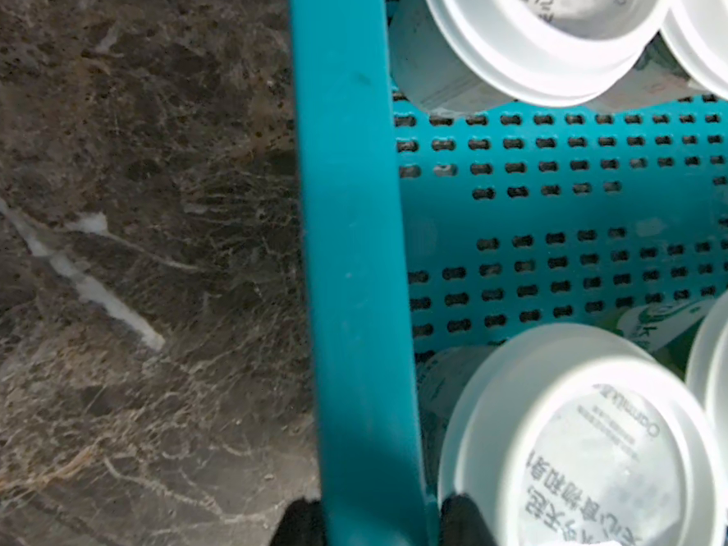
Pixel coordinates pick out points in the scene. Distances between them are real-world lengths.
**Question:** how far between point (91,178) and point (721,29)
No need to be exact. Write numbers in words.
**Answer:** one hundred ninety-one millimetres

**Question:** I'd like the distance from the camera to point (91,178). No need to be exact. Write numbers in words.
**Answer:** one hundred seventy-five millimetres

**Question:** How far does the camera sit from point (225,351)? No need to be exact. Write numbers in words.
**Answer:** one hundred eighty-six millimetres

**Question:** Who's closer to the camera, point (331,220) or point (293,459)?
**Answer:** point (331,220)

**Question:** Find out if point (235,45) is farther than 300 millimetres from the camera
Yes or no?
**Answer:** no

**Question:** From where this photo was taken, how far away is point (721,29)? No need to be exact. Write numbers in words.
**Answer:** one hundred forty-five millimetres

